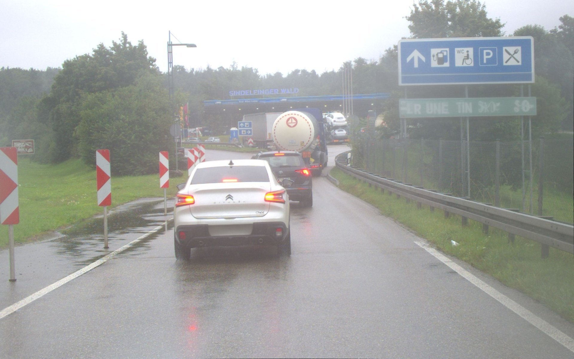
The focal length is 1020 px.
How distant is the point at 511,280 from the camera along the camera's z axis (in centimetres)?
1252

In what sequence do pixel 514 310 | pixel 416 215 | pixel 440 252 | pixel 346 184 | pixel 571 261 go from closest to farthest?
pixel 514 310, pixel 571 261, pixel 440 252, pixel 416 215, pixel 346 184

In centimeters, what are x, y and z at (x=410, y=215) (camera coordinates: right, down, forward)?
(292, 93, 2392)

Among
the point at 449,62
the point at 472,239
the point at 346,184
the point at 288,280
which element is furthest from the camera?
the point at 346,184

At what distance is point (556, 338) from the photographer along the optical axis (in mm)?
8502

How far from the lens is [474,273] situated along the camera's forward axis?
1322cm

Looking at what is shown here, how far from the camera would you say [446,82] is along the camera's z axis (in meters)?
33.9

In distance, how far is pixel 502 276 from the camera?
12994mm

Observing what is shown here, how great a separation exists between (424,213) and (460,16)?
1263 inches

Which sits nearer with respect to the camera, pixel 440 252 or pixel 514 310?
pixel 514 310

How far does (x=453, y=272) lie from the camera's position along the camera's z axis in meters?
13.2

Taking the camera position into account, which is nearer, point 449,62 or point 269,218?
point 269,218

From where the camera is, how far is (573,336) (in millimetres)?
8674

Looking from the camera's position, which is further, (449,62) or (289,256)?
(449,62)

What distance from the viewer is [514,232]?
1454 cm

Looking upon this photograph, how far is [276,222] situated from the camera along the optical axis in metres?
14.5

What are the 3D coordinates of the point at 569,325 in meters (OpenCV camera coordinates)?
(2.59, 1.35, 9.32)

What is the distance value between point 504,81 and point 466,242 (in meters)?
17.6

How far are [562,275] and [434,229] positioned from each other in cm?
797

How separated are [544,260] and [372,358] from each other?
6358 millimetres

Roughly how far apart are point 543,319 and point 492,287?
7.38 ft

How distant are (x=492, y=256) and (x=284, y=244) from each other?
3146mm

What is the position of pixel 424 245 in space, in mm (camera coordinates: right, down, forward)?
(2332, 1152, 17099)
